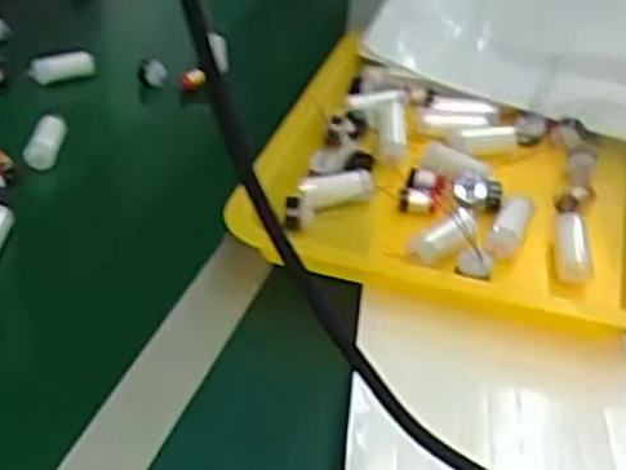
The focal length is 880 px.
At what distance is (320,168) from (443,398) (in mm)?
197

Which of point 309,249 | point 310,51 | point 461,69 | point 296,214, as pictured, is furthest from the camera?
point 310,51

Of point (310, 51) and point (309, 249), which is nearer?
point (309, 249)

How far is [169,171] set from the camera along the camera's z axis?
0.883m

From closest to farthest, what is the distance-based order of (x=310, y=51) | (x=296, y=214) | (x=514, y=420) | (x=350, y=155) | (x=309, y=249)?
(x=514, y=420) → (x=309, y=249) → (x=296, y=214) → (x=350, y=155) → (x=310, y=51)

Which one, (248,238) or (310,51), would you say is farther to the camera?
(310,51)

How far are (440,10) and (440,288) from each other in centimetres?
31.0

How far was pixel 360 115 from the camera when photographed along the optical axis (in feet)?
2.165

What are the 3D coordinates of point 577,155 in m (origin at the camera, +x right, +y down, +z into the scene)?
(0.185, -0.056, 0.630)

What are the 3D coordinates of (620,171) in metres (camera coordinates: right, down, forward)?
(0.211, -0.044, 0.619)

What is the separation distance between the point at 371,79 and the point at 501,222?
19.1 centimetres

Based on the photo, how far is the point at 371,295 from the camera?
20.19 inches

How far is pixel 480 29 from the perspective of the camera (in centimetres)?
71.7

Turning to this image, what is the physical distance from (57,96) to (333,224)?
0.363 meters

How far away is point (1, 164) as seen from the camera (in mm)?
657

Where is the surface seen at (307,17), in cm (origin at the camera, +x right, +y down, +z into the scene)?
(-0.5, -21.7, 88.1)

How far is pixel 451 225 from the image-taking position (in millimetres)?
535

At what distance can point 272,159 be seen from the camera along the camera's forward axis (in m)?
0.620

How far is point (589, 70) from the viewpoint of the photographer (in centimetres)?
68.4

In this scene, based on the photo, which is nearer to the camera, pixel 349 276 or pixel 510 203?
pixel 349 276

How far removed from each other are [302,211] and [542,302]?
0.164m

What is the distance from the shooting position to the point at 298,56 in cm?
95.5
